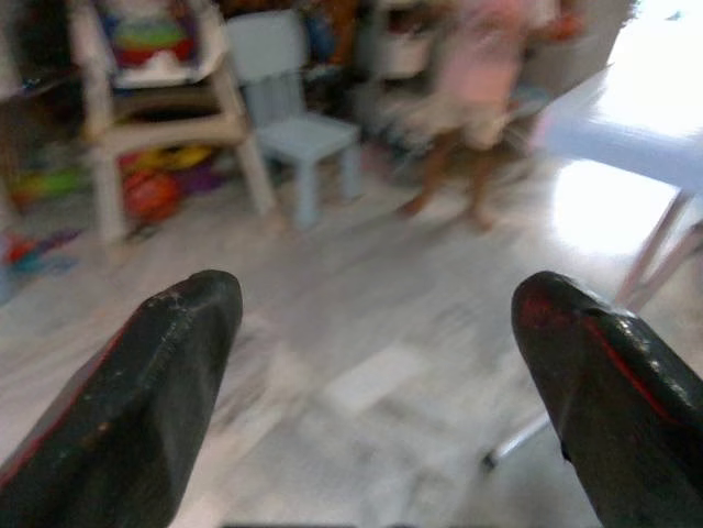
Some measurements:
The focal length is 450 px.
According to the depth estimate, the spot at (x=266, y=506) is 81.3 centimeters from the camera.
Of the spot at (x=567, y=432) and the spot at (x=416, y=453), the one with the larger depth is the spot at (x=416, y=453).
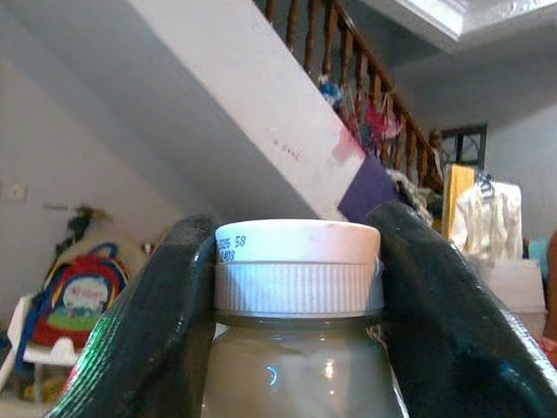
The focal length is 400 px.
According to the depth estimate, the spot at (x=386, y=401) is 7.7 centimeters from the camera.
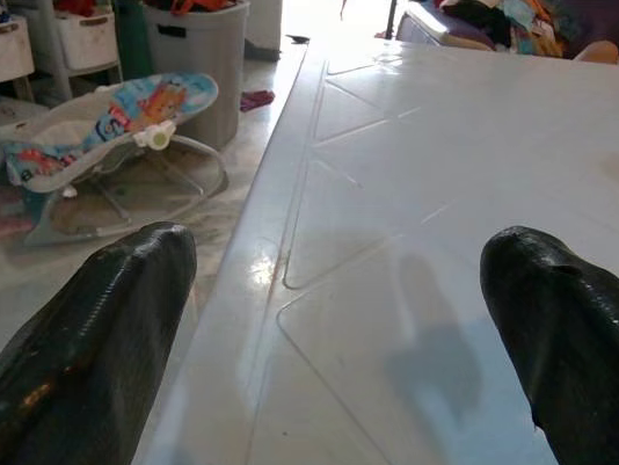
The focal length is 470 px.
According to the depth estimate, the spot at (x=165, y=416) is 16.9 centimeters from the camera.
